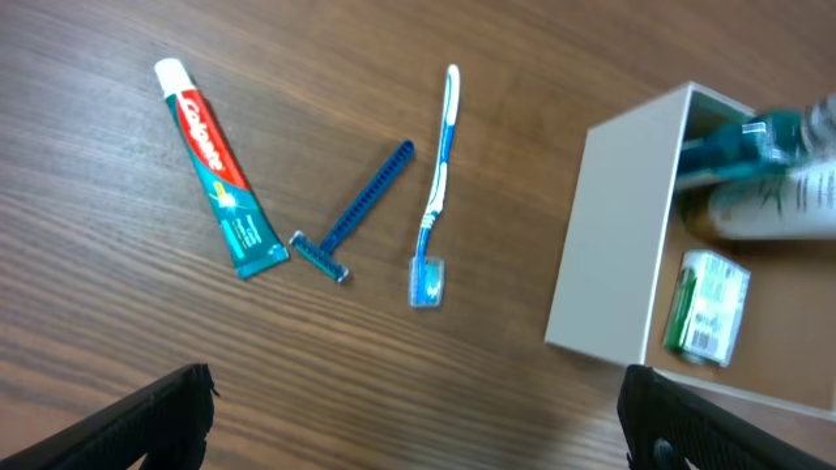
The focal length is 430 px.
How far left or right of the fingertips is the toothpaste tube? I need it in centimetres.

12.9 cm left

Left/right offset of the container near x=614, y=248 with respect to the end effector? I need it in centimetres.

13.4 cm right

Is the blue razor right of the gripper or left of it?

Left

Straight-line distance, gripper fingertips to the toothbrush? I need it in centimetres.

About 23.3 cm

In the direction the gripper is pointing, how far off is the toothpaste tube? I need it in centimetres.

About 18.9 cm

Along the approach direction, how far must the gripper still advance to reach the blue razor? I need it in centimetres.

About 20.4 cm

